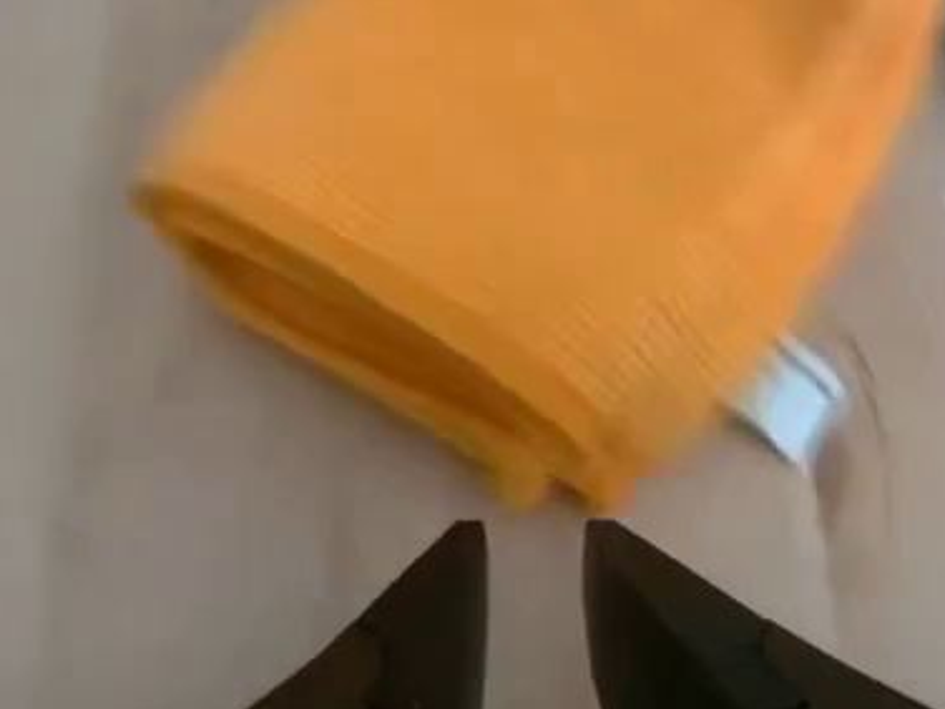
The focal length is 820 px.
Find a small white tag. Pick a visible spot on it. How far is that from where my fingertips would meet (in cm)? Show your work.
Where the fingertips would meet: at (551, 550), depth ~ 10.9 cm
Small white tag: at (785, 406), depth ~ 15.2 cm
Forward = object depth - fingertip depth = 15.2 - 10.9 = 4.3 cm
Right of the fingertips ~ 4.8 cm
Down from the fingertips ~ -2.0 cm
Straight-line distance = sqrt(forward**2 + right**2 + down**2) = sqrt(4.3**2 + 4.8**2 + (-2.0)**2) = 6.7 cm
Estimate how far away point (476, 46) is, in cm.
15.1
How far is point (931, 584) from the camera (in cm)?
14.7
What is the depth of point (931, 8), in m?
0.160
